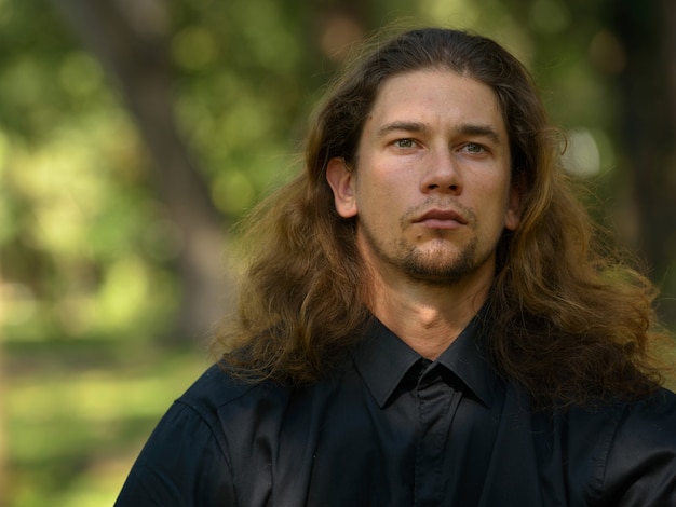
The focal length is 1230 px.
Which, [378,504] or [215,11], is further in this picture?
[215,11]

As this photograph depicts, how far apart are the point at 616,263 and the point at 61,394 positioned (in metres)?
13.2

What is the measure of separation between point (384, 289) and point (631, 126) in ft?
52.9

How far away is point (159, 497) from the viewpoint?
10.8 ft

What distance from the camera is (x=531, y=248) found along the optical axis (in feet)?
12.5

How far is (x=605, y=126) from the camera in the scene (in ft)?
76.3

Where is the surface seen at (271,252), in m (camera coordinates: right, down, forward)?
(-0.22, 0.00, 4.09)

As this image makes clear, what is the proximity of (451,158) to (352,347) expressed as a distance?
2.06ft

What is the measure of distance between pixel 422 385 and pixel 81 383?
14722 millimetres

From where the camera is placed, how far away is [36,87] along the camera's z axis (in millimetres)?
22594

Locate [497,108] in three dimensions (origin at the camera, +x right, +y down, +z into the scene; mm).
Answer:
(480, -438, 3711)

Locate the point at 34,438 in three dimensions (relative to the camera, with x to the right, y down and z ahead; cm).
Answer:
(-303, 185, 1227)

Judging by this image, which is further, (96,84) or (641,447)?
(96,84)

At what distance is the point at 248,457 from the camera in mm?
3320

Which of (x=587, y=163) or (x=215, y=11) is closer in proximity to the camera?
(x=587, y=163)

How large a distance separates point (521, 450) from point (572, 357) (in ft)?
1.26

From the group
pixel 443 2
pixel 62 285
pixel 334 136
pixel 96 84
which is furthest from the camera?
pixel 62 285

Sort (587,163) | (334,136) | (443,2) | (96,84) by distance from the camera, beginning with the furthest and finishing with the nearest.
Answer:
(96,84) → (443,2) → (587,163) → (334,136)

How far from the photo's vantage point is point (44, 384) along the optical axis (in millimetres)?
18094

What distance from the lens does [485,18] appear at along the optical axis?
17.3m

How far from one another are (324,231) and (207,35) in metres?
18.8

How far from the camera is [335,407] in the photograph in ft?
11.4

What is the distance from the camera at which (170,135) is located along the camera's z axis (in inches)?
684
